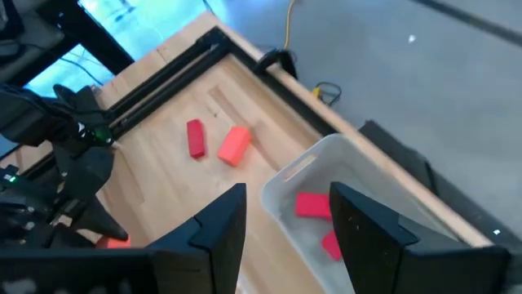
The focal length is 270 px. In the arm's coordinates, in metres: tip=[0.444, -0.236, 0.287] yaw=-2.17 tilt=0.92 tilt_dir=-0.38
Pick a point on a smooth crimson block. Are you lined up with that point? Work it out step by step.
Smooth crimson block: pixel (330, 245)
Spot straight below the gripper: (333, 267)
Offset right in the picture ≈ 0.001 m
Offset up in the picture ≈ 0.026 m
Picture right, in the arm's axes = (cos(yaw), sin(yaw)) = (cos(-2.17), sin(-2.17)) = (-0.564, -0.826)
Picture up, in the arm's axes = (-sin(yaw), cos(yaw)) = (0.826, -0.564)
Move = offset right × picture right + offset up × picture up = 0.001 × (-0.564, -0.826) + 0.026 × (0.826, -0.564) = (0.021, -0.015) m
Goal = tip + move = (0.444, -0.236) + (0.021, -0.015) = (0.465, -0.251) m
Distance to move = √(0.021² + (-0.015)²) = 0.026 m
Lined up (within 0.02 m)? 0.026 ≥ 0.02, so no
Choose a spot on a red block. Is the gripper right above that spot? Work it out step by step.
Red block: pixel (194, 126)
Spot straight below the gripper: (333, 267)
Offset right in the picture ≈ -0.224 m
Offset up in the picture ≈ 0.244 m
Picture right, in the arm's axes = (cos(yaw), sin(yaw)) = (cos(-2.17), sin(-2.17)) = (-0.564, -0.826)
Picture up, in the arm's axes = (-sin(yaw), cos(yaw)) = (0.826, -0.564)
Move = offset right × picture right + offset up × picture up = -0.224 × (-0.564, -0.826) + 0.244 × (0.826, -0.564) = (0.328, 0.047) m
Goal = tip + move = (0.444, -0.236) + (0.328, 0.047) = (0.772, -0.189) m
Distance to move = √(0.328² + 0.047²) = 0.331 m
Lined up (within 0.02 m)? 0.331 ≥ 0.02, so no
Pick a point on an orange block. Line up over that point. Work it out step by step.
Orange block: pixel (236, 142)
Spot straight below the gripper: (333, 267)
Offset right in the picture ≈ -0.132 m
Offset up in the picture ≈ 0.190 m
Picture right, in the arm's axes = (cos(yaw), sin(yaw)) = (cos(-2.17), sin(-2.17)) = (-0.564, -0.826)
Picture up, in the arm's axes = (-sin(yaw), cos(yaw)) = (0.826, -0.564)
Move = offset right × picture right + offset up × picture up = -0.132 × (-0.564, -0.826) + 0.190 × (0.826, -0.564) = (0.231, 0.002) m
Goal = tip + move = (0.444, -0.236) + (0.231, 0.002) = (0.675, -0.234) m
Distance to move = √(0.231² + 0.002²) = 0.231 m
Lined up to begin with (within 0.02 m)? 0.231 ≥ 0.02, so no
